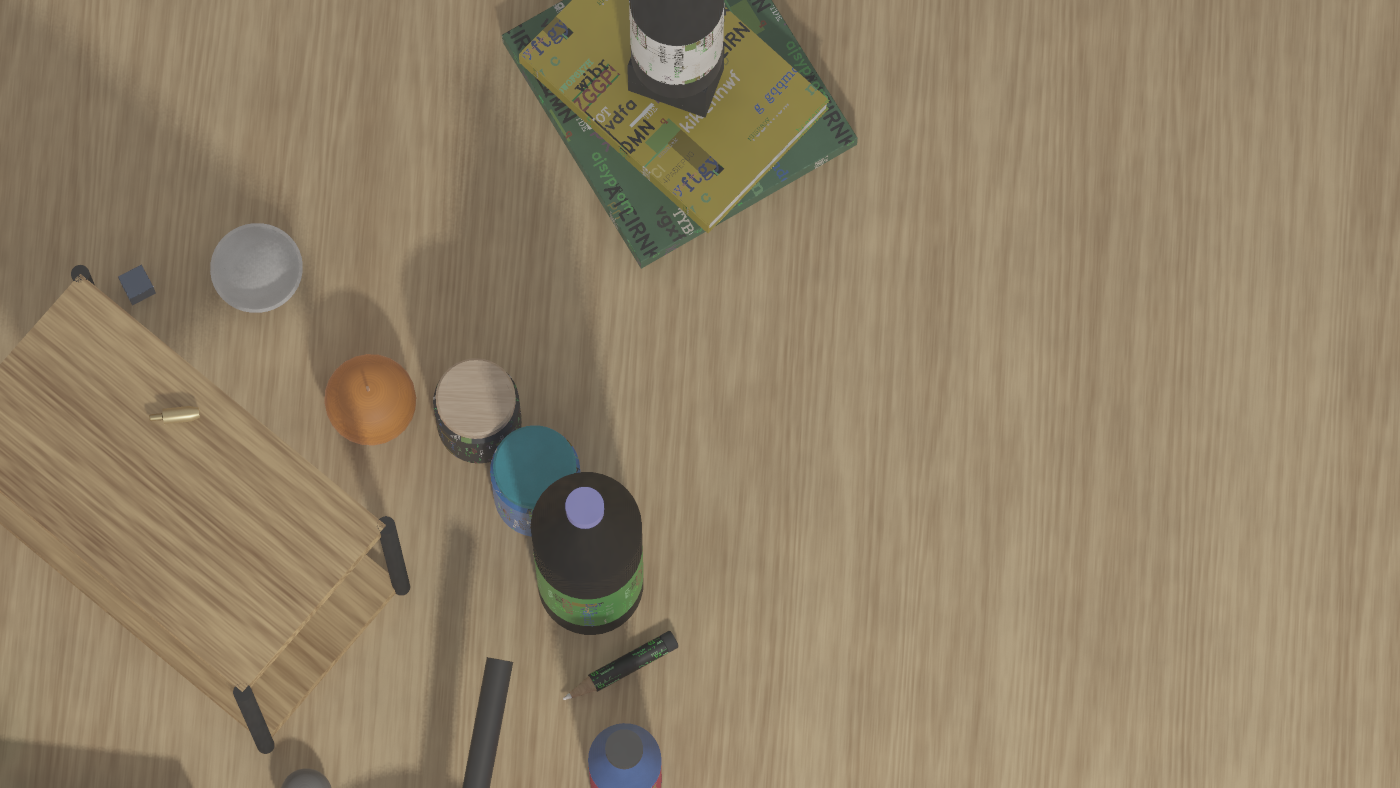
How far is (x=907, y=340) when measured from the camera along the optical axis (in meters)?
4.679

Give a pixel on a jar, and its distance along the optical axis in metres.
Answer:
(476, 409), 4.560 metres

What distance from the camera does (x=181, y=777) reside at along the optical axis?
4.593 meters

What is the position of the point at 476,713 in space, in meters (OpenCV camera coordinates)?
(-0.180, 0.258, 4.496)

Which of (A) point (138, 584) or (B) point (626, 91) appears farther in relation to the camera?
(B) point (626, 91)

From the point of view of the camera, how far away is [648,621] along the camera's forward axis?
4624 mm

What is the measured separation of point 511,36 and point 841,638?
58.3 cm

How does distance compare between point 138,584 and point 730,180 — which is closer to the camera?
point 138,584

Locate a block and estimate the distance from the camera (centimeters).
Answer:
(136, 284), 466.4 centimeters

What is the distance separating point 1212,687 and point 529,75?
770 mm

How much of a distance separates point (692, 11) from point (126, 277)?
581mm

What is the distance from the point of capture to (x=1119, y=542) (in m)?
4.640

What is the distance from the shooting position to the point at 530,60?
468.3cm

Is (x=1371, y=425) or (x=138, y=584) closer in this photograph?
(x=138, y=584)

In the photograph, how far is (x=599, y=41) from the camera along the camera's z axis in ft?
15.377

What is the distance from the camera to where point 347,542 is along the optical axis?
4381 mm

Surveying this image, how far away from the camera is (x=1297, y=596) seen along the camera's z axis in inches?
182.31

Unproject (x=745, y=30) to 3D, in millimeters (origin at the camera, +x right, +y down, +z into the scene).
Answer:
(38, -306, 4690)

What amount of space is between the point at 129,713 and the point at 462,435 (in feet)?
1.188
